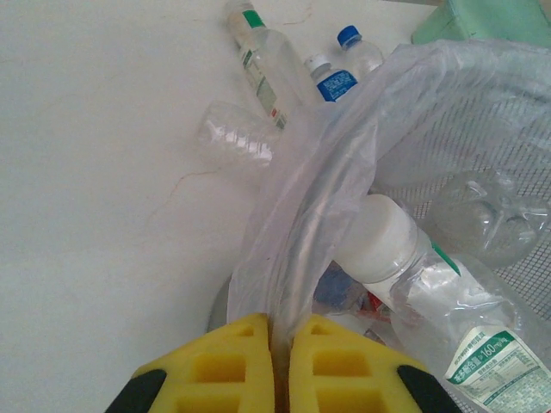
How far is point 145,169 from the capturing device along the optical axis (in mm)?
367

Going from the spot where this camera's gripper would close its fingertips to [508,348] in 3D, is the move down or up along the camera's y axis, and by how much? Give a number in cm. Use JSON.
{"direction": "down", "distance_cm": 3.7}

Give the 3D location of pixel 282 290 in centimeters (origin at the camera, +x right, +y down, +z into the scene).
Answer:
(0.2, 2.1, 8.6)

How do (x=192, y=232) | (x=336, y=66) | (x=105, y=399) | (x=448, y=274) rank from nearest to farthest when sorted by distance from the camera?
(x=448, y=274) < (x=105, y=399) < (x=192, y=232) < (x=336, y=66)

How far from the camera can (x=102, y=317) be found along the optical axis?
0.312 meters

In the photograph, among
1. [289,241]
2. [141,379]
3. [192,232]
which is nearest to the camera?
[141,379]

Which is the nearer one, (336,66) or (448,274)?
(448,274)

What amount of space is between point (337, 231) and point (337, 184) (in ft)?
0.042

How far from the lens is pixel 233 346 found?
7.3cm

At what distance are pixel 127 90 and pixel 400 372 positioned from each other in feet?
1.356

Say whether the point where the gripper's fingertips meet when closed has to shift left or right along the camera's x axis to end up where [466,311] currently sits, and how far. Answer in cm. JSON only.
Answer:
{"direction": "right", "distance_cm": 9.4}

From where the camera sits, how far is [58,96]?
36.0 centimetres

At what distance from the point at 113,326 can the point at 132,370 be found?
43mm

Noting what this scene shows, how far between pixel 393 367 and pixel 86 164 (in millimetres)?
367

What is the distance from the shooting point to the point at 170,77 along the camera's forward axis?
1.348 feet

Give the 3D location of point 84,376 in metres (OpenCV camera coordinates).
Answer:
(-0.168, 0.149, 0.294)

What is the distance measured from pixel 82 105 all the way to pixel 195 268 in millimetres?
216

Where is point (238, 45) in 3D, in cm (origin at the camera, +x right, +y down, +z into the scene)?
(-5.1, -22.0, 46.0)

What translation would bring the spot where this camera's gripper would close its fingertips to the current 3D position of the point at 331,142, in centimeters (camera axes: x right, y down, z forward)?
(1.4, -5.3, 0.5)

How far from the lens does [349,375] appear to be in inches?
2.81

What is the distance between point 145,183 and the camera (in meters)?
0.362

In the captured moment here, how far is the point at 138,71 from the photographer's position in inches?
15.71

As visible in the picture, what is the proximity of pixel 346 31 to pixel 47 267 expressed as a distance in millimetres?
470

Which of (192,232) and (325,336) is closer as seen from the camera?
(325,336)

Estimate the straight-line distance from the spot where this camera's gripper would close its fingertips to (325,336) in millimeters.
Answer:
20

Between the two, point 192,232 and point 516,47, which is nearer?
point 516,47

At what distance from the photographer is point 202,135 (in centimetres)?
36.3
